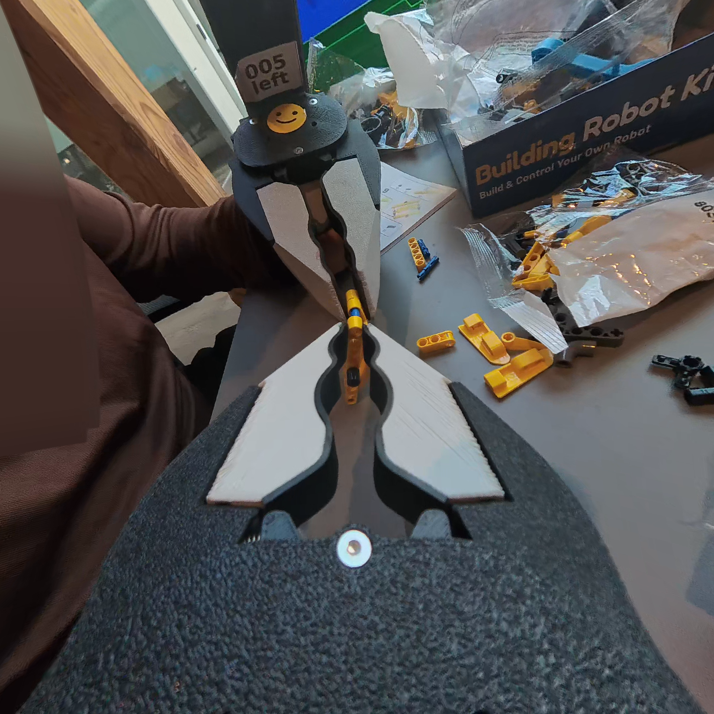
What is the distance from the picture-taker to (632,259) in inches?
5.69

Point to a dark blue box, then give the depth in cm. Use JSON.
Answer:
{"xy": [579, 147], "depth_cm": 20.6}

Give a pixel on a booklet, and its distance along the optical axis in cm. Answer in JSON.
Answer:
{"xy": [409, 205], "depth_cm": 30.3}

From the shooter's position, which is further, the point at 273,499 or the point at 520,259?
the point at 520,259

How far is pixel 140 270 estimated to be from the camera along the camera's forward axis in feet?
1.146

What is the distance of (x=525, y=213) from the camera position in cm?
18.3

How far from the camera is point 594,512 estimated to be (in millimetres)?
123

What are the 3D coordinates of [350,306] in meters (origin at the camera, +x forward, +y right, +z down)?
(0.157, -0.004, -0.027)

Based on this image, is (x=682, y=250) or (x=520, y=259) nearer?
(x=682, y=250)

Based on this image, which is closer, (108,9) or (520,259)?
(520,259)

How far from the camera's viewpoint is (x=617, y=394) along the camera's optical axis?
0.142 meters

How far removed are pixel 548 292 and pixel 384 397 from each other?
0.435ft

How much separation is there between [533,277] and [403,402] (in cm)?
15.2

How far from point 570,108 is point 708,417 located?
0.194 meters

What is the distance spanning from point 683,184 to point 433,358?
16.7 centimetres

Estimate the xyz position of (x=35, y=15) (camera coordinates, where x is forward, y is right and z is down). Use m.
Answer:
(0.583, -0.626, -0.666)

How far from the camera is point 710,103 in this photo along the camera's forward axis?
0.187 metres

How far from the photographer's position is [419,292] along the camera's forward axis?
0.763 feet

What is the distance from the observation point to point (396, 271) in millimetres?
258

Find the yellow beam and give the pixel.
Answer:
(352, 359)
